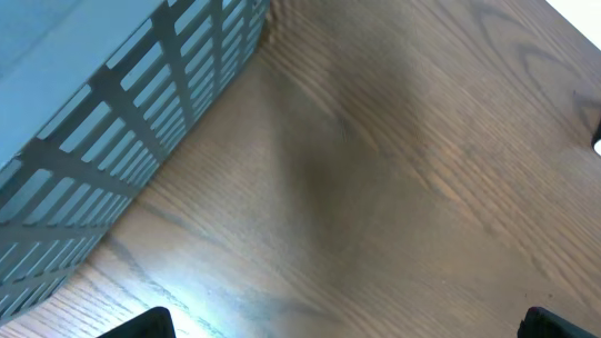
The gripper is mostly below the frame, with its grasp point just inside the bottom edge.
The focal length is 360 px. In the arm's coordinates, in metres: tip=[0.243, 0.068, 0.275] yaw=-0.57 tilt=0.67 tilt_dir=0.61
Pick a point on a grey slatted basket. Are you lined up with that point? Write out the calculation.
Grey slatted basket: at (68, 184)
Spot straight below the gripper: (260, 274)
Error right in the image ≈ -0.112 m
Error up in the image ≈ 0.054 m
Image right, in the arm's axes = (cos(yaw), sin(yaw)) = (cos(-0.57), sin(-0.57)) = (0.842, -0.540)
Image up, in the arm's axes = (-sin(yaw), cos(yaw)) = (0.540, 0.842)
Move = error right × image right + error up × image up = -0.112 × (0.842, -0.540) + 0.054 × (0.540, 0.842) = (-0.065, 0.106) m
Goal = tip + move = (0.243, 0.068) + (-0.065, 0.106) = (0.178, 0.174) m
Length of the move = √((-0.065)² + 0.106²) = 0.124 m
Lined up (within 0.02 m)? 0.124 ≥ 0.02, so no
